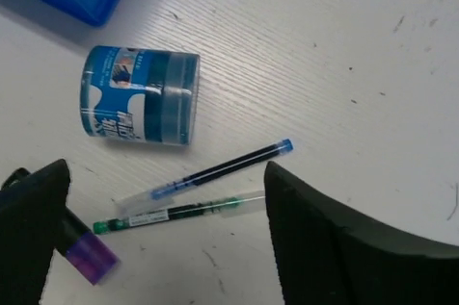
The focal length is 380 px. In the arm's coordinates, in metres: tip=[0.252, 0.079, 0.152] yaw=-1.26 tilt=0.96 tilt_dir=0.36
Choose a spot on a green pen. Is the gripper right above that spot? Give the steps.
Green pen: pixel (195, 210)
Going straight down, the gripper lands at: (187, 160)
Gap right in the image ≈ 0.007 m
Gap up in the image ≈ -0.037 m
Image right, in the arm's axes = (cos(yaw), sin(yaw)) = (cos(-1.26), sin(-1.26)) = (0.306, -0.952)
Image up, in the arm's axes = (-sin(yaw), cos(yaw)) = (0.952, 0.306)
Move = gap right × image right + gap up × image up = 0.007 × (0.306, -0.952) + (-0.037) × (0.952, 0.306) = (-0.033, -0.018) m
Goal = tip + move = (0.252, 0.079) + (-0.033, -0.018) = (0.219, 0.061) m
Distance to move = √((-0.033)² + (-0.018)²) = 0.038 m
Lined up (within 0.02 m)? 0.038 ≥ 0.02, so no
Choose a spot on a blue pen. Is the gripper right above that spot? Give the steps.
Blue pen: pixel (158, 197)
Going straight down, the gripper lands at: (187, 160)
Gap right in the image ≈ -0.022 m
Gap up in the image ≈ -0.028 m
Image right, in the arm's axes = (cos(yaw), sin(yaw)) = (cos(-1.26), sin(-1.26)) = (0.306, -0.952)
Image up, in the arm's axes = (-sin(yaw), cos(yaw)) = (0.952, 0.306)
Move = gap right × image right + gap up × image up = -0.022 × (0.306, -0.952) + (-0.028) × (0.952, 0.306) = (-0.033, 0.012) m
Goal = tip + move = (0.252, 0.079) + (-0.033, 0.012) = (0.219, 0.091) m
Distance to move = √((-0.033)² + 0.012²) = 0.035 m
Lined up (within 0.02 m)? 0.035 ≥ 0.02, so no
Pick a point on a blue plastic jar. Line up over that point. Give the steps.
Blue plastic jar: pixel (139, 92)
Going straight down, the gripper lands at: (187, 160)
Gap right in the image ≈ -0.025 m
Gap up in the image ≈ 0.043 m
Image right, in the arm's axes = (cos(yaw), sin(yaw)) = (cos(-1.26), sin(-1.26)) = (0.306, -0.952)
Image up, in the arm's axes = (-sin(yaw), cos(yaw)) = (0.952, 0.306)
Move = gap right × image right + gap up × image up = -0.025 × (0.306, -0.952) + 0.043 × (0.952, 0.306) = (0.033, 0.037) m
Goal = tip + move = (0.252, 0.079) + (0.033, 0.037) = (0.285, 0.116) m
Distance to move = √(0.033² + 0.037²) = 0.050 m
Already lined up (within 0.02 m)? 0.050 ≥ 0.02, so no
